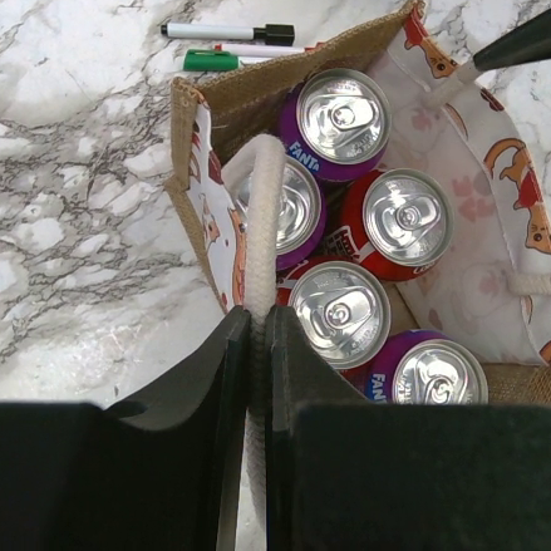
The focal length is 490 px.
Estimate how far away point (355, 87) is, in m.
0.269
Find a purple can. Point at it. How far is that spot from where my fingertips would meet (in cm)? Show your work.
Where the fingertips would meet: at (260, 317), depth ≈ 14.9 cm
Purple can: at (334, 127), depth ≈ 26.4 cm
Forward = object depth - fingertip depth = 26.4 - 14.9 = 11.5 cm
Right of the fingertips ≈ 3.4 cm
Down from the fingertips ≈ -8.8 cm
Total distance = √(forward² + right² + down²) = √(11.5² + 3.4² + (-8.8)²) = 14.9 cm
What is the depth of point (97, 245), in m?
0.339
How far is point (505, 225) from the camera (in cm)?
25.9
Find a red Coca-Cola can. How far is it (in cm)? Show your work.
Position in the image: (393, 225)
Edge pixels: (344, 197), (446, 248)
Apparent span = √((446 - 344)² + (248 - 197)²) = 114 px
Physical span ≈ 6.2 cm
Distance = focal length × physical span / apparent span = 490 × 6.2 / 114 = 26.6 cm
